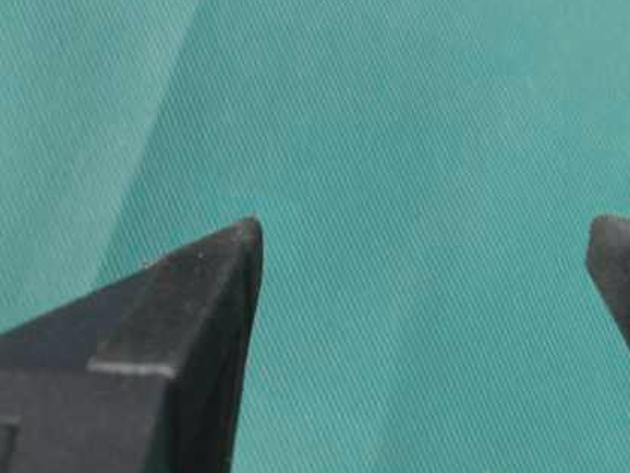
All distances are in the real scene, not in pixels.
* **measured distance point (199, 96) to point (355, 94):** 0.041 m
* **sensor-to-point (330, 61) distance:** 0.260 m
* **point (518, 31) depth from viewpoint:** 0.274 m
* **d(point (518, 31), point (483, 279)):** 0.071 m
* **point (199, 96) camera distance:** 0.250 m
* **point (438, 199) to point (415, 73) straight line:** 0.035 m
